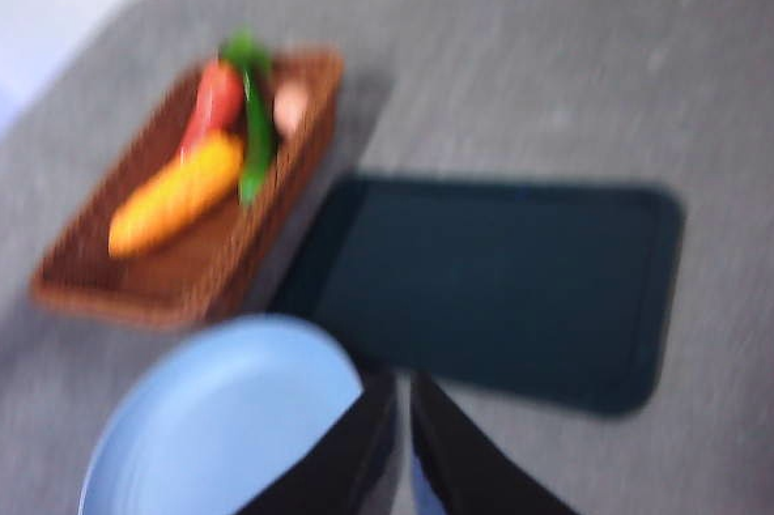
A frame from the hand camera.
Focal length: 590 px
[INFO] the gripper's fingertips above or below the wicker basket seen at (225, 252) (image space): Below
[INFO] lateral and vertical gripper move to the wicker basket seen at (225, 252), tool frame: Left by 124 mm, then down by 84 mm
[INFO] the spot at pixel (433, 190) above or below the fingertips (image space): Above
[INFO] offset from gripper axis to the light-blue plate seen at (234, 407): Left by 115 mm, then down by 181 mm
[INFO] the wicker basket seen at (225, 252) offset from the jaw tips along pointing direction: 283 mm
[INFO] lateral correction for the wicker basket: Left
